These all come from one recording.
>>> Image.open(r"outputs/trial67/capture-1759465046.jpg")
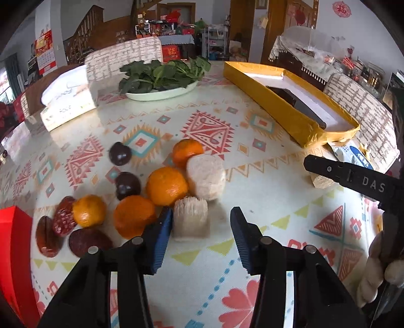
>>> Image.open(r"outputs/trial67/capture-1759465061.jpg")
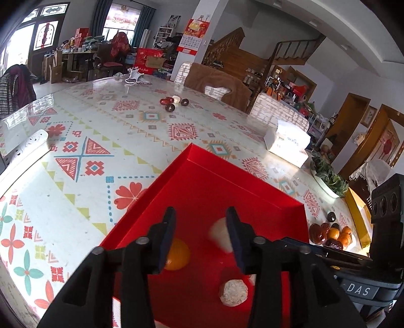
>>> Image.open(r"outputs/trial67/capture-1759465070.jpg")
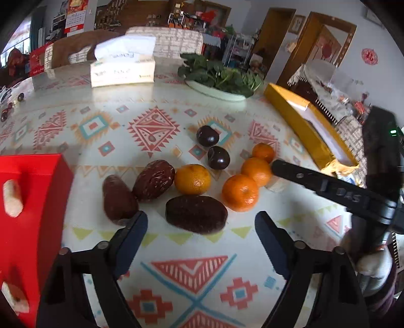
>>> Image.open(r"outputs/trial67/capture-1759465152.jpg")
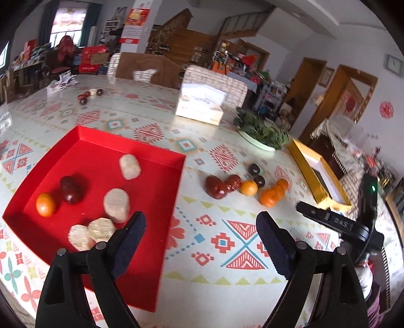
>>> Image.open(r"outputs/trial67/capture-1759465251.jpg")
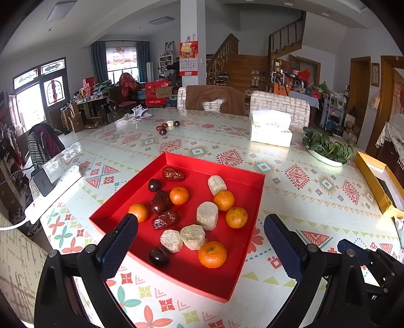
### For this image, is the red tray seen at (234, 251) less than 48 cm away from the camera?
Yep.

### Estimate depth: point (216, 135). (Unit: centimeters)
Roughly 53.3 cm.

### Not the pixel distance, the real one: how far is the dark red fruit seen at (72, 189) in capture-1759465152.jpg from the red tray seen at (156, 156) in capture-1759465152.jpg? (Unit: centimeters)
Roughly 15.5 cm.

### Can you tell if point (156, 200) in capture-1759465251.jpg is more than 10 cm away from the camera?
Yep.

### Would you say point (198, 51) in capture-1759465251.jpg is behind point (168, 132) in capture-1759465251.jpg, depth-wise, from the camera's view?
Yep.

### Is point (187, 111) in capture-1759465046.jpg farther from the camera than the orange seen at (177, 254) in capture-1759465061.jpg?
Yep.

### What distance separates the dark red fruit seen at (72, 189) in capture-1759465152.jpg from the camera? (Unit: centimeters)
Roughly 15.4 cm.

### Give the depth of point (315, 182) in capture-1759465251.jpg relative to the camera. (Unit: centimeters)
Roughly 31.0 cm.

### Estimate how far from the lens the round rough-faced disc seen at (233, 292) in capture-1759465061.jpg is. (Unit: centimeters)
Roughly 11.4 cm.

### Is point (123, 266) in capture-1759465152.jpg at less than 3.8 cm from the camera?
Nope.

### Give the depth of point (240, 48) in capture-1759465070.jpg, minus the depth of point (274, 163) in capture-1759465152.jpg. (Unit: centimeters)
235.3 cm.

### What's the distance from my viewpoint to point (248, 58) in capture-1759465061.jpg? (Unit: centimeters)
Roughly 327.7 cm.

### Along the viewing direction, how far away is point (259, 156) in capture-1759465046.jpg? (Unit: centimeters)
Roughly 18.0 cm.

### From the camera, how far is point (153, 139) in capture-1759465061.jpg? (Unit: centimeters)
Roughly 28.7 cm.

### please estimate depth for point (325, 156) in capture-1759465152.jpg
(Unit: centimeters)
Roughly 133.5 cm.

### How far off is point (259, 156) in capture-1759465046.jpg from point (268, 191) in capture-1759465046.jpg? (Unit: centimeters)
Roughly 4.8 cm.

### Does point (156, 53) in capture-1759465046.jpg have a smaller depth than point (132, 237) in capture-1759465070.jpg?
Nope.

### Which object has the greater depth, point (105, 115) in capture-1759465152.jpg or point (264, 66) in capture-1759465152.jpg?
Point (264, 66) in capture-1759465152.jpg.

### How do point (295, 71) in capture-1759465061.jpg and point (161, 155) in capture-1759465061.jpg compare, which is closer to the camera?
Point (161, 155) in capture-1759465061.jpg.

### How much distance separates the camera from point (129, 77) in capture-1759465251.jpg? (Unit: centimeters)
Roughly 283.7 cm.

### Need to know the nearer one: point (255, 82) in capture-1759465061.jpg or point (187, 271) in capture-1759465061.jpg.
Point (187, 271) in capture-1759465061.jpg.

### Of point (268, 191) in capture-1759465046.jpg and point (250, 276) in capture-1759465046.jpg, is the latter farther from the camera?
Nope.

